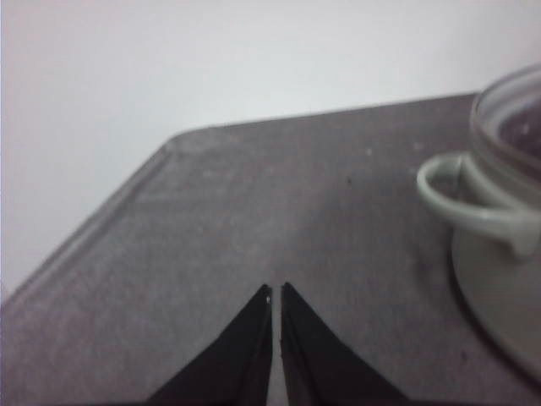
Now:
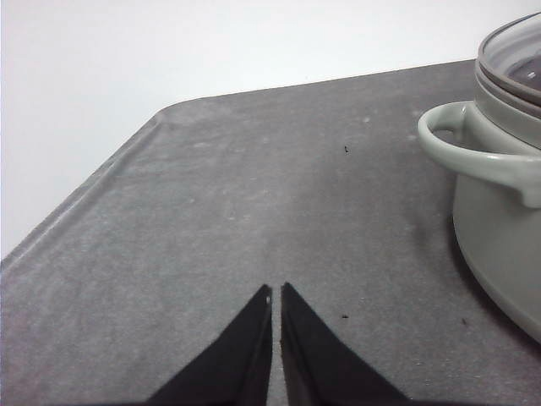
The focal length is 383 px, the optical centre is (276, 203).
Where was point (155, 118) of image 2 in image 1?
[165, 146]
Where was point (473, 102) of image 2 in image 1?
[468, 154]
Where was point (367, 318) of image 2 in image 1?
[371, 351]
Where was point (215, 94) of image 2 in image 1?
[223, 123]
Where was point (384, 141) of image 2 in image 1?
[386, 174]
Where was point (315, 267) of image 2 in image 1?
[321, 299]
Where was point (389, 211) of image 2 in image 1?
[391, 245]
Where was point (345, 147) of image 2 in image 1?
[348, 180]
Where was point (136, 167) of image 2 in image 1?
[147, 195]
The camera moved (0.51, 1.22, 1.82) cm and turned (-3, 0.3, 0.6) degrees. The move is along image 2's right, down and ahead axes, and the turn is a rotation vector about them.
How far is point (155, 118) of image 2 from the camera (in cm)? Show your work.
In image 1: (165, 146)
Lens distortion: small
With the camera's turn undone = (165, 146) rotated by (3, -0.3, -0.6) degrees = (161, 126)
Parallax in y = 126 - 118 = 8 px, too small to triangulate
Depth ≈ 74.3 cm
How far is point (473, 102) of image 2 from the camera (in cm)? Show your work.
In image 1: (468, 154)
Lens distortion: small
With the camera's turn undone = (468, 154) rotated by (3, -0.3, -0.6) degrees = (466, 132)
Parallax in y = 132 - 102 = 30 px
Pixels from centre = 132 - 203 = -71 px
Depth = (focal length · move down - pixels from centre · move ahead) / parallax = (383 · 1.22 - (-71) · 1.82) / 30 = (467.26 - (-129.22)) / 30 = 596.48 / 30 = 19.9 cm
